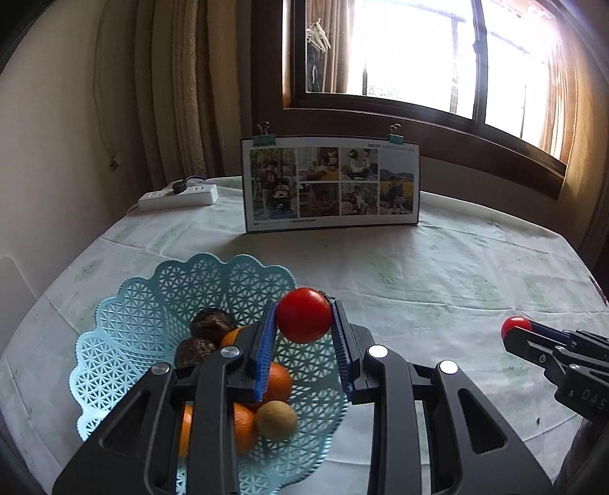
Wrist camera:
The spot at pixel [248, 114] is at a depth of 701 millimeters.
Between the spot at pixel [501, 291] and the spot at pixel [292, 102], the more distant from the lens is the spot at pixel [292, 102].
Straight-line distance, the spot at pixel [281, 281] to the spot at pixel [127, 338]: 161 millimeters.
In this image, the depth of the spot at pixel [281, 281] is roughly 201 millimeters.
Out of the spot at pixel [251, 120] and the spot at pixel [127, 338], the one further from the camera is the spot at pixel [251, 120].
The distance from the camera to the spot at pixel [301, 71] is 683 millimeters.
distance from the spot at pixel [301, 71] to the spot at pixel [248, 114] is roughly 264 millimeters
